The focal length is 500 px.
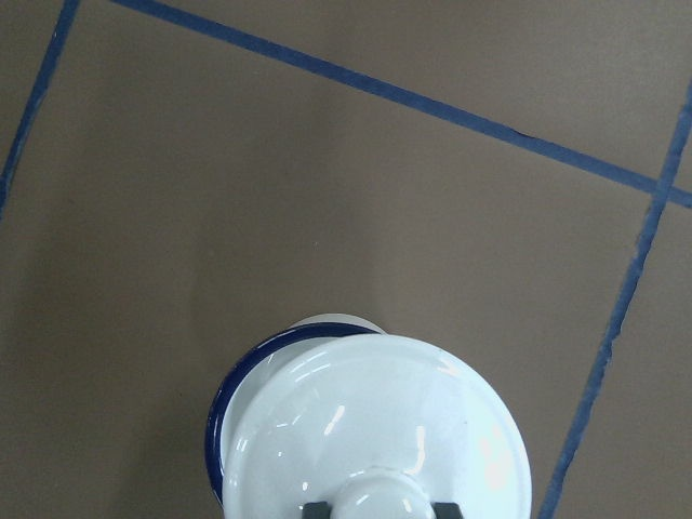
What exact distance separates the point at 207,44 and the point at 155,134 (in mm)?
66

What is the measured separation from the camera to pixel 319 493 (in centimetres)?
15.7

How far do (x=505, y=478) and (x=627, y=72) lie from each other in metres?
0.277

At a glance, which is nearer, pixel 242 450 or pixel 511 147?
pixel 242 450

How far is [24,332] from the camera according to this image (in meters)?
0.321

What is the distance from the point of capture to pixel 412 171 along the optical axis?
0.320m

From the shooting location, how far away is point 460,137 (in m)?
0.320

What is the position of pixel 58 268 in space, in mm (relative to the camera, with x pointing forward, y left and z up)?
(321, 184, -4)

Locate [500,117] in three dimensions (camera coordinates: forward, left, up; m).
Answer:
(0.320, -0.098, 0.092)

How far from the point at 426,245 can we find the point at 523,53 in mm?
137

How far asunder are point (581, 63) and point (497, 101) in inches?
2.30

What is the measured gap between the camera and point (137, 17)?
12.62 inches

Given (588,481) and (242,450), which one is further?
(588,481)

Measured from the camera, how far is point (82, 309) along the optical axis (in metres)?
0.321

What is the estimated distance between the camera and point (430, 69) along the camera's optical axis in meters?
0.320

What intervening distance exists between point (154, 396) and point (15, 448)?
9.6cm

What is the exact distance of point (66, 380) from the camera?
12.63 inches

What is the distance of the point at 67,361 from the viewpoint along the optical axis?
1.052 feet

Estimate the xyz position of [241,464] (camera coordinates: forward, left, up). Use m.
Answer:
(0.167, 0.035, -0.067)

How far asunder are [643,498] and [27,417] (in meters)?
0.399

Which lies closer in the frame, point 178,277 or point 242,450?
point 242,450
